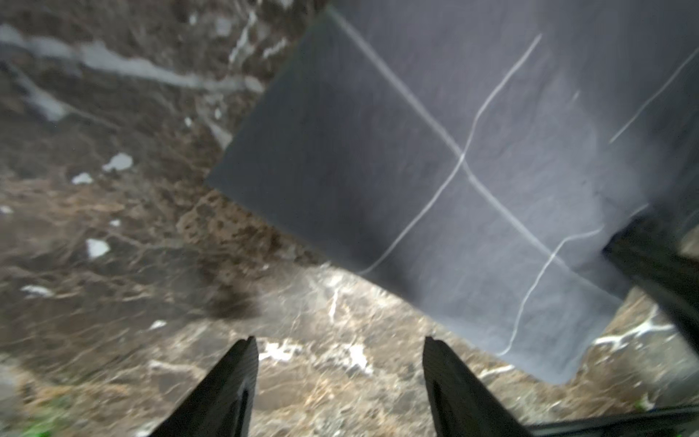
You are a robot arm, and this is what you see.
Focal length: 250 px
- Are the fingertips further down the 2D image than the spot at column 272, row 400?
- No.
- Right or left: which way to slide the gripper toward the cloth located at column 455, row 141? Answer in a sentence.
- To bring the tool in line with the cloth located at column 455, row 141, nudge it right.
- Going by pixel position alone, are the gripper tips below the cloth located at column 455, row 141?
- Yes.
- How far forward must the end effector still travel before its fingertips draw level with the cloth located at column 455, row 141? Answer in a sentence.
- Looking down the gripper's axis, the fingertips are behind the cloth located at column 455, row 141 by 2.7 cm.
